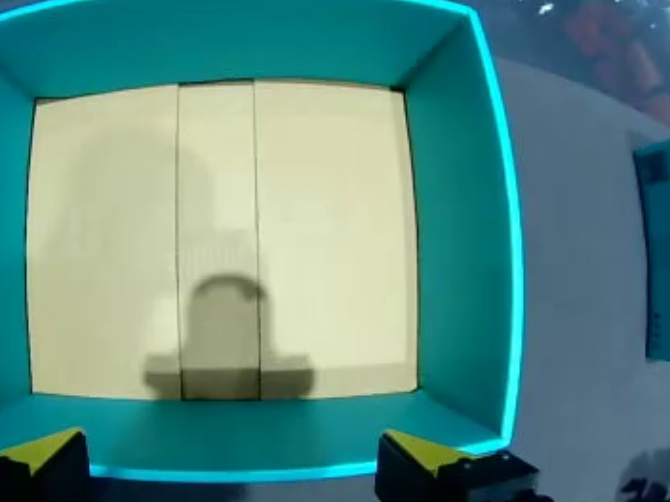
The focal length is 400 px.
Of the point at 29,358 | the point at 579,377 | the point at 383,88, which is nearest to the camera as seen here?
the point at 29,358

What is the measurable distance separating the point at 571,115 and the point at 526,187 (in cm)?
15.5

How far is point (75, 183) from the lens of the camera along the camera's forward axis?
11.60 inches

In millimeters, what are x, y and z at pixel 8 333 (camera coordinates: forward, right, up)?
(242, -261, -62)

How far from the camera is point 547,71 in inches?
17.31

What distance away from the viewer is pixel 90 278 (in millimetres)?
293

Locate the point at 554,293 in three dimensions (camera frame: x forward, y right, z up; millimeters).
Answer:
(407, 253, -40)

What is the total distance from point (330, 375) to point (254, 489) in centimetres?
12.8

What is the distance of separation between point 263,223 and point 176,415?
0.170m

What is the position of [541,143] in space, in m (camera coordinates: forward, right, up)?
(0.421, 0.248, 0.129)

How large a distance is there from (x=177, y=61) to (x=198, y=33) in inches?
1.69

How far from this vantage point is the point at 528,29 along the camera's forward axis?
1.446 ft

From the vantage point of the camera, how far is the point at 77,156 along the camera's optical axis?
0.296m

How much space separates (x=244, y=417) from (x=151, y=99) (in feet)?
0.922

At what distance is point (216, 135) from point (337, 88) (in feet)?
0.398

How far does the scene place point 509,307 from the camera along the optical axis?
23.3cm

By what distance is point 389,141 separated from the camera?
0.366 meters

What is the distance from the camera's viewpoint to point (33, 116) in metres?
0.287

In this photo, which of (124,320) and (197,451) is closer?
(197,451)

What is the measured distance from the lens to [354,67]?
1.086ft

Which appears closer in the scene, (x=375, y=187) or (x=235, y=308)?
(x=235, y=308)

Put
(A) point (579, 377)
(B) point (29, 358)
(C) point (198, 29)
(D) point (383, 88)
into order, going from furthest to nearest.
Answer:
(A) point (579, 377), (D) point (383, 88), (B) point (29, 358), (C) point (198, 29)

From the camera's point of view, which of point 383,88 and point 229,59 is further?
point 383,88
